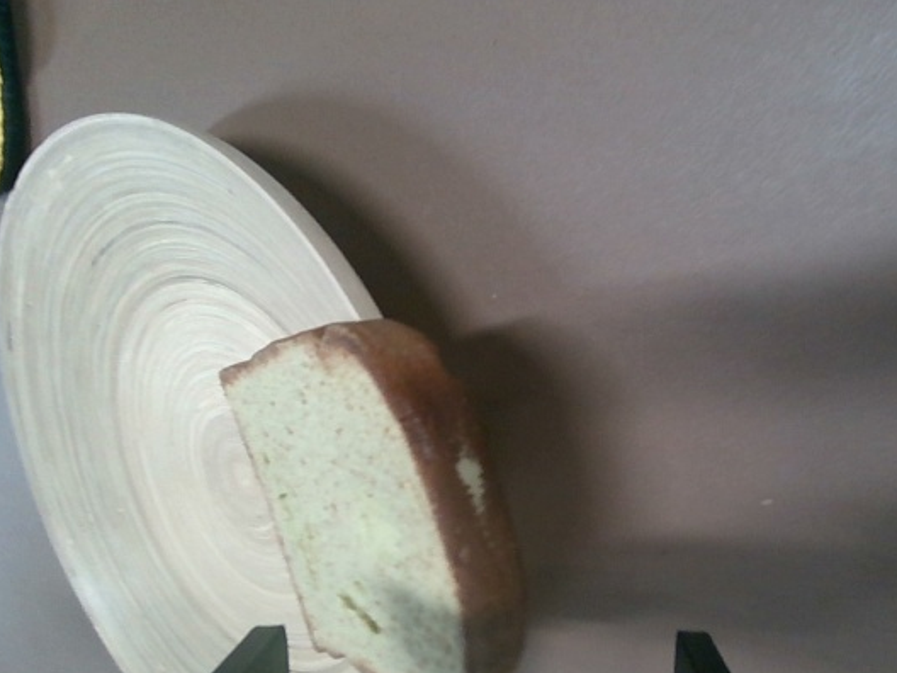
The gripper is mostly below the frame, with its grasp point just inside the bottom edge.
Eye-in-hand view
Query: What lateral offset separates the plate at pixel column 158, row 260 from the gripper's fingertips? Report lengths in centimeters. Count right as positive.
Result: -14.2
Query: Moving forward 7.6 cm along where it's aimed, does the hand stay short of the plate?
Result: Yep.
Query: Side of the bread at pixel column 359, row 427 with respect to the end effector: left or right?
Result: left
